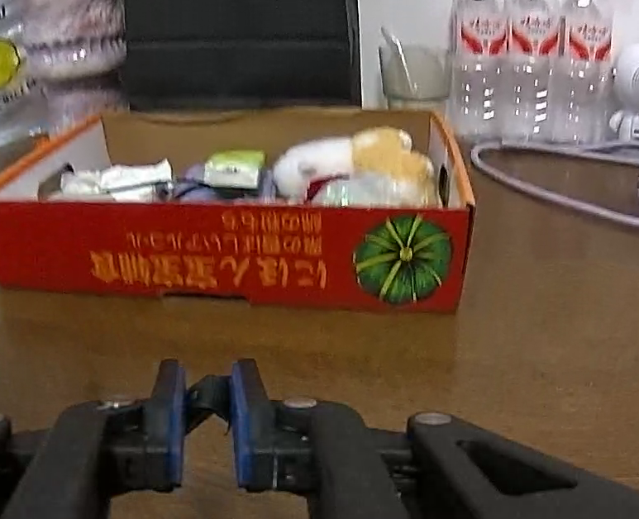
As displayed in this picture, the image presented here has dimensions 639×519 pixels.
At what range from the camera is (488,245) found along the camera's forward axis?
460 millimetres

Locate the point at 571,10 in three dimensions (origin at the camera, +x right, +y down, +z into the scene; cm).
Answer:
(29.5, -27.0, 61.2)

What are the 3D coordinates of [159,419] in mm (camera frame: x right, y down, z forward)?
(-26, 27, 98)

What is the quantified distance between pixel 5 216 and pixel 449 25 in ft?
1.767

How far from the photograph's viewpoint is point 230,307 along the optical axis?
38.4 centimetres

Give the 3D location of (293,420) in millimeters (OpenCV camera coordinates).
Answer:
(-4, 27, 103)

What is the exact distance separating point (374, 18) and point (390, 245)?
432 millimetres

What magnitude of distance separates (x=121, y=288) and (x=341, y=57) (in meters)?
0.344

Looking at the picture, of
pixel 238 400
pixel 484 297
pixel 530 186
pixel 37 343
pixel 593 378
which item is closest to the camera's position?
pixel 238 400

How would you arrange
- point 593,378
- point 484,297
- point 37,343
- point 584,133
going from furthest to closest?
point 584,133 → point 484,297 → point 37,343 → point 593,378

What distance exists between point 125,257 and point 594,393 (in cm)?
29.3

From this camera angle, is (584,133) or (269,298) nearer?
(269,298)

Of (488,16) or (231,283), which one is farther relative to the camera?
(488,16)

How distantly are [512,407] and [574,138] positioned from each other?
0.492 metres

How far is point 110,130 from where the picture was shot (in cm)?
57.3

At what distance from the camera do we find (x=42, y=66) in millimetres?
641

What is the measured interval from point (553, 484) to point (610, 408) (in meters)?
0.254

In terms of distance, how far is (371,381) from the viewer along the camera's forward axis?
1.052 ft

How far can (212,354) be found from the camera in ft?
1.122

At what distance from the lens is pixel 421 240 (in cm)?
35.3

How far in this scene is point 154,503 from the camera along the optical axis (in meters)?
0.243

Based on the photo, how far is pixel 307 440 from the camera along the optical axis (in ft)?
0.317

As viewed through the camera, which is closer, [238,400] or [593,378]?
[238,400]
